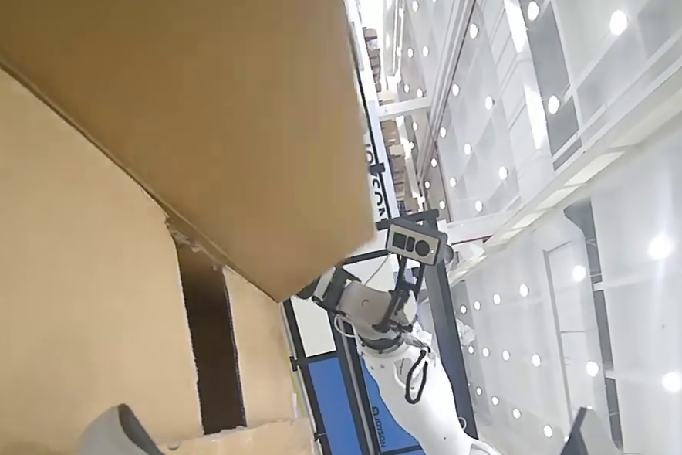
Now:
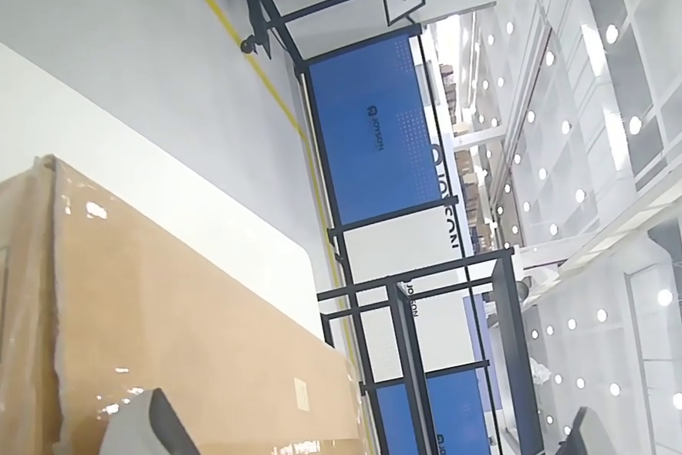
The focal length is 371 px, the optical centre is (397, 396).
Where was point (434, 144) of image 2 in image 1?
[361, 112]
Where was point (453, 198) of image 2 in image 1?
[379, 167]
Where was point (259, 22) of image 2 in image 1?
out of view
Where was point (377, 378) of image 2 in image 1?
[309, 352]
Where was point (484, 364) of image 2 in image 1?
hidden
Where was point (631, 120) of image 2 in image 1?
[550, 100]
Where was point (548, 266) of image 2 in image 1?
[474, 241]
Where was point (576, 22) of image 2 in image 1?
out of view
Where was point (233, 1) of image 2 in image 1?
out of view
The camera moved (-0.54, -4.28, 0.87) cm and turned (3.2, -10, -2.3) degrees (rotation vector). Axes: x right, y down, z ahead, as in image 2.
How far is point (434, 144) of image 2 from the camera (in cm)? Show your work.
Same point in image 1: (361, 112)
Lens distortion: too large to triangulate
Depth ≈ 299.5 cm
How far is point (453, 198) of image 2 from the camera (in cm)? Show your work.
Same point in image 1: (379, 167)
Lens distortion: small
Corrected for the turn = (379, 167) rotated by (-3.2, 10, 2.3) degrees = (452, 194)
Disparity in y = 194 - 198 = -4 px, too small to triangulate
Depth ≈ 305.0 cm
